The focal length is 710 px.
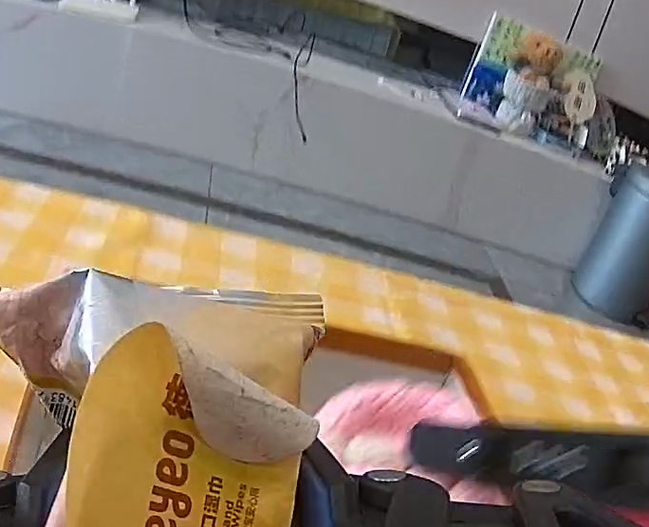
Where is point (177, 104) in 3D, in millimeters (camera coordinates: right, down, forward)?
(-349, -387, 1668)

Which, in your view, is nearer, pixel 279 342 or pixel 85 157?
pixel 279 342

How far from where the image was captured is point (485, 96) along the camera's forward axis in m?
1.971

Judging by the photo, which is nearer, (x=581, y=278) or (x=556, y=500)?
(x=556, y=500)

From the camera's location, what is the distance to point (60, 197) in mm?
578

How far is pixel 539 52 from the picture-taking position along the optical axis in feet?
6.222

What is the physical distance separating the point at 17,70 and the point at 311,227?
2.673ft

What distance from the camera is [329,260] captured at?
65.0 centimetres

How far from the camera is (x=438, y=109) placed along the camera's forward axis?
1.805 m

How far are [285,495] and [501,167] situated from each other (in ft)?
5.982

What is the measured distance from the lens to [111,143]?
5.465ft

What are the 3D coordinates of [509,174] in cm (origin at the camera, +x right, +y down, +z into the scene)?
(50.4, -23.7, 185.6)

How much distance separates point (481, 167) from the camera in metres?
1.841

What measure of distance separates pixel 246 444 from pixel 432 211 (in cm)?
180.9

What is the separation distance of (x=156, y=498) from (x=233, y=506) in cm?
1.3

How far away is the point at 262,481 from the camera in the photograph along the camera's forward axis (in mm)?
110

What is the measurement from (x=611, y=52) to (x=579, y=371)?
1.652m

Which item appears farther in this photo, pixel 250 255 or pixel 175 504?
pixel 250 255

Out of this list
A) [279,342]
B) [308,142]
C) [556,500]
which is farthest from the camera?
[308,142]

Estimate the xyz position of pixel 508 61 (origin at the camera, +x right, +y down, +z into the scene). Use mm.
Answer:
(537, -567, 1921)

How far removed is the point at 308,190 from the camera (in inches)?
71.57

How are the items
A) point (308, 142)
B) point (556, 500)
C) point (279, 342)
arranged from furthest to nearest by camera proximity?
1. point (308, 142)
2. point (279, 342)
3. point (556, 500)

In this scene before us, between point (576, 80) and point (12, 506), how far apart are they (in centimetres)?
209.1
